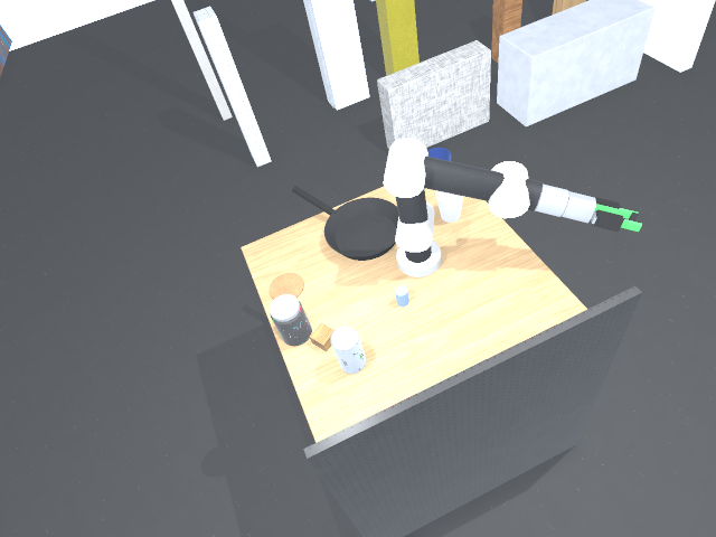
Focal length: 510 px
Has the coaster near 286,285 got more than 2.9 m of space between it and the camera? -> no
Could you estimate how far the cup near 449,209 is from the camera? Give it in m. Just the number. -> 1.47
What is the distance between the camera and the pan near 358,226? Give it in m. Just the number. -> 1.57
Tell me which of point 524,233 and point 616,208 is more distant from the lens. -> point 524,233
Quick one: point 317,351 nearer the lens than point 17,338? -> yes
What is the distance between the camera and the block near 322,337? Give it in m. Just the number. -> 1.31
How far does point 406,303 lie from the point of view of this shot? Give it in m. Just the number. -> 1.36
